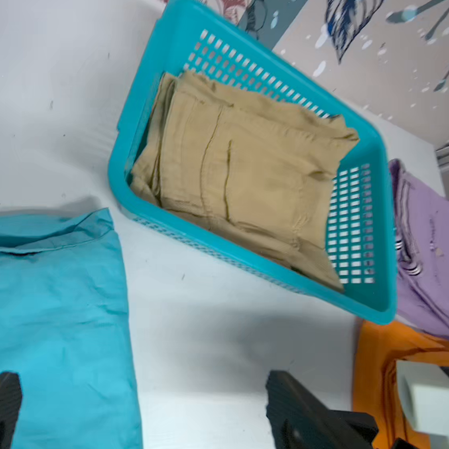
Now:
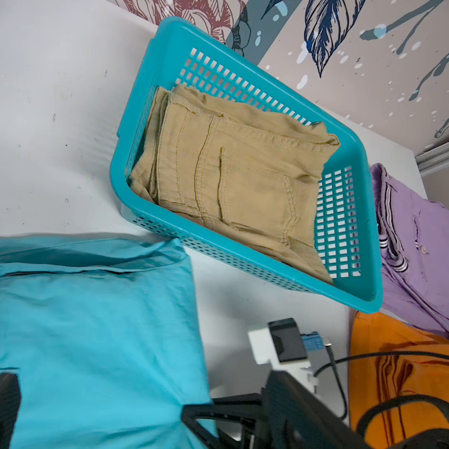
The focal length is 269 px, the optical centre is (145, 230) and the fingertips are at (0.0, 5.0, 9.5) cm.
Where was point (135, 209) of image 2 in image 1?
[131, 208]
